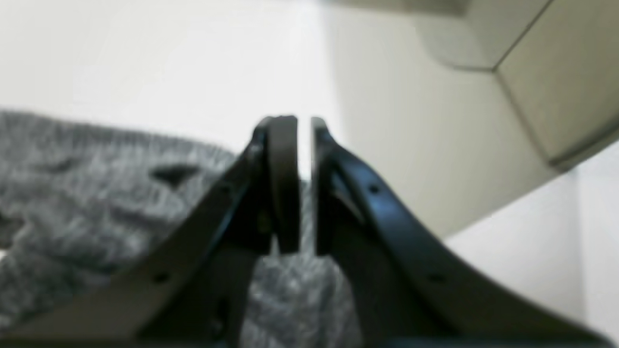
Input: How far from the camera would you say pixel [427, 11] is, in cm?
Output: 33.5
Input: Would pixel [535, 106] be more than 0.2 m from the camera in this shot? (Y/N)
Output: Y
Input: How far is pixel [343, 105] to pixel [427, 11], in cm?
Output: 18.1
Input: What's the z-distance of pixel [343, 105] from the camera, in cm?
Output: 23.7
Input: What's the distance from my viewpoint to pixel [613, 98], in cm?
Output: 20.3
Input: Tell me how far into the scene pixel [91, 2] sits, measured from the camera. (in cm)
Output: 23.2
